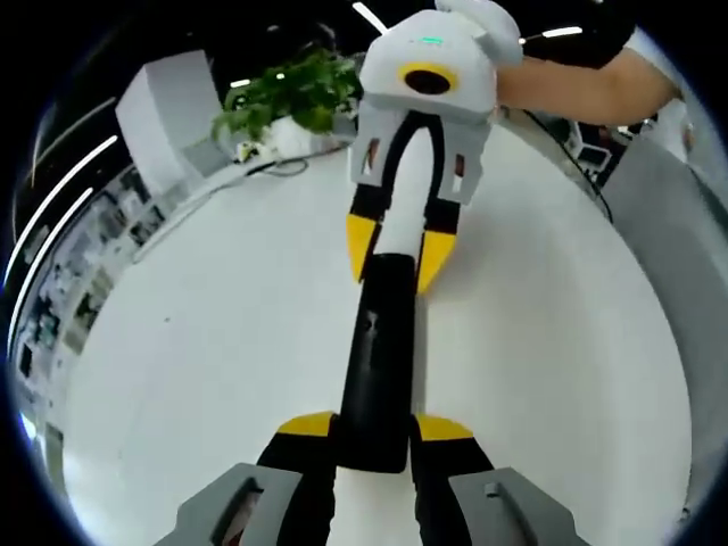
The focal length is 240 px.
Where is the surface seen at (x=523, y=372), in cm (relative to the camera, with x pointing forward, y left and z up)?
(13.5, -9.9, -5.4)

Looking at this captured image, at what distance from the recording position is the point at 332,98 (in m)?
0.427

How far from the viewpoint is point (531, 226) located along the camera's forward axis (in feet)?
0.733

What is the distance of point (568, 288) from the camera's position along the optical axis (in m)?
0.166

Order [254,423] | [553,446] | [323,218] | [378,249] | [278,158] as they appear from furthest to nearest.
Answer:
1. [278,158]
2. [323,218]
3. [378,249]
4. [254,423]
5. [553,446]

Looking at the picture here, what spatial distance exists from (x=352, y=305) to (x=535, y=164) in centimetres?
42.4

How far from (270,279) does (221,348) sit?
0.090m

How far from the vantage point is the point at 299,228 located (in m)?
0.296

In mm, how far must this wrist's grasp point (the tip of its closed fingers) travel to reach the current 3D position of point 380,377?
7

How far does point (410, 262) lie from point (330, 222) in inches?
5.86

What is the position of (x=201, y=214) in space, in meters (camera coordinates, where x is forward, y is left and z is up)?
(0.470, 0.440, 0.195)

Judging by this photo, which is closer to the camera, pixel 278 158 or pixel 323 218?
pixel 323 218

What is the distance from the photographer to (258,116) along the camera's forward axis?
37.7 centimetres

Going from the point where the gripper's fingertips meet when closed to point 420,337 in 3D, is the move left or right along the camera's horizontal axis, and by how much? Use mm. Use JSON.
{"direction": "right", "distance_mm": 34}

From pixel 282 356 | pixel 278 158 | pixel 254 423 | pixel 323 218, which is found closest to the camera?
pixel 254 423

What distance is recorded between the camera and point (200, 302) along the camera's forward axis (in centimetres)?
24.3

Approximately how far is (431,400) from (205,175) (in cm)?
220.5

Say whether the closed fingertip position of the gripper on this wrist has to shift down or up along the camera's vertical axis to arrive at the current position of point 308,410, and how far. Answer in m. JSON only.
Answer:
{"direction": "down", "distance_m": 0.030}

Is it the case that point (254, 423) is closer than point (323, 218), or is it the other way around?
point (254, 423)

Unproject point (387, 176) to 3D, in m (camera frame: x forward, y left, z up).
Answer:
(0.148, -0.007, 0.076)

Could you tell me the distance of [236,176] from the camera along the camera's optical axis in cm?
62.9

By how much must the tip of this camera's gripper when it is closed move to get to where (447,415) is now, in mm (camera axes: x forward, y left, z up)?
(6, -46, -25)

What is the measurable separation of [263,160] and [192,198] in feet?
1.024

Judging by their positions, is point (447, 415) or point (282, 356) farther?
point (282, 356)

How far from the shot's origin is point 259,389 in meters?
0.161

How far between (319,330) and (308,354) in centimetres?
2.2

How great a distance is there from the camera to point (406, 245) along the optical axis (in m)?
0.236
